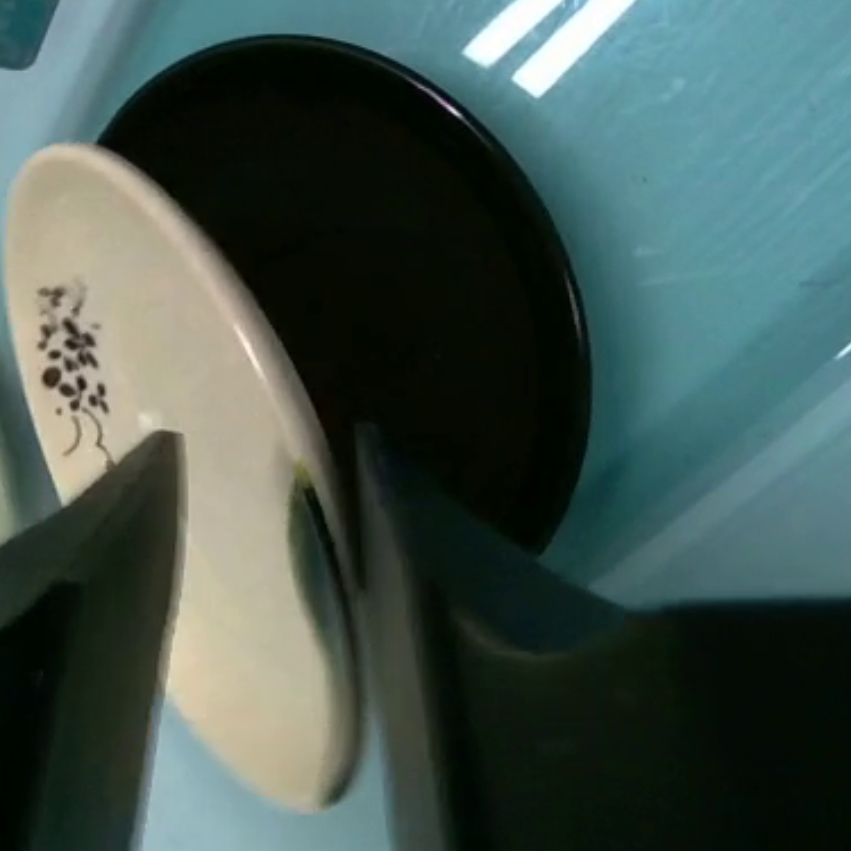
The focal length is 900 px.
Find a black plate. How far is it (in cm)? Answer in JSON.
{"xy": [395, 246], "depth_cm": 20.6}
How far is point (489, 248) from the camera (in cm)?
19.5
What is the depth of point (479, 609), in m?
0.07
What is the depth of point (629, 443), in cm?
20.4
